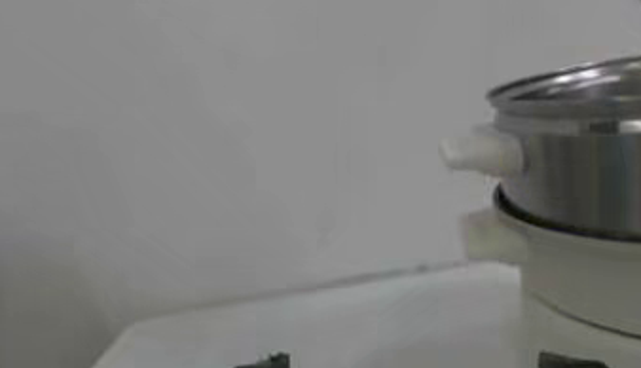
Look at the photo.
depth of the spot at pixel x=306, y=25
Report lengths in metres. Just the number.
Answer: 0.687
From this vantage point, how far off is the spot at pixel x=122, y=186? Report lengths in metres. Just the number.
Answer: 0.742
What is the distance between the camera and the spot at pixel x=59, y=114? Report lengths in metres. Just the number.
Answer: 0.730
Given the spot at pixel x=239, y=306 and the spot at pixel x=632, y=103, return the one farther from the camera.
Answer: spot at pixel x=239, y=306
